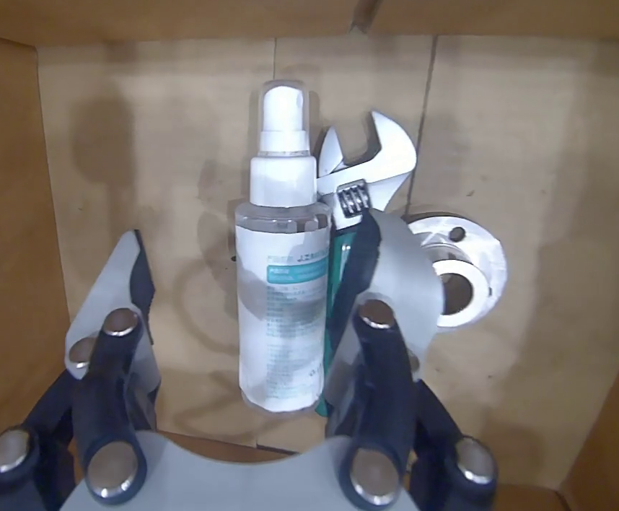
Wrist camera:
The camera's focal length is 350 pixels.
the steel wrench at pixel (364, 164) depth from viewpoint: 15 centimeters.
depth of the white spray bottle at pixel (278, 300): 13 centimeters.
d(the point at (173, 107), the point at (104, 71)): 4 centimeters.
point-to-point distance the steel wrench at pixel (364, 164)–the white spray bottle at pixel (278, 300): 7 centimeters.
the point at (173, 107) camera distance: 15 centimeters.
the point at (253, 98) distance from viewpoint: 15 centimeters.
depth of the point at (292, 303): 14 centimeters.
